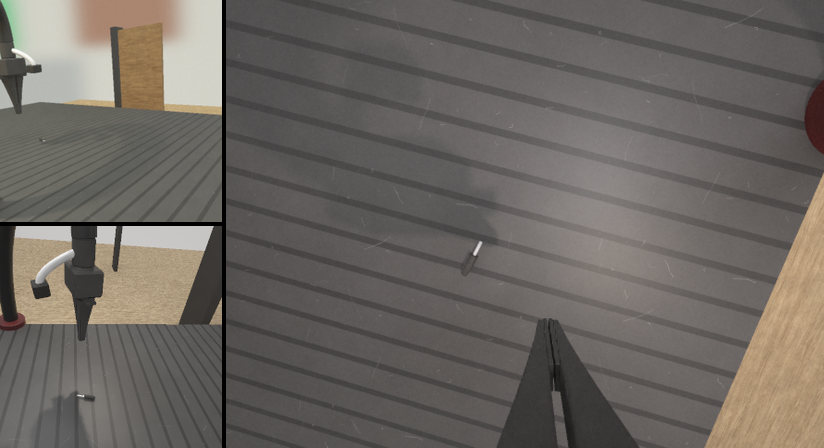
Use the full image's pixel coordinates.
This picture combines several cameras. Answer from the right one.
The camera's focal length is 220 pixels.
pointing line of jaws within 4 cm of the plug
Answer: no
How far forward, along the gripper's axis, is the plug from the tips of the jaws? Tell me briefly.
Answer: About 11.2 cm along the axis.
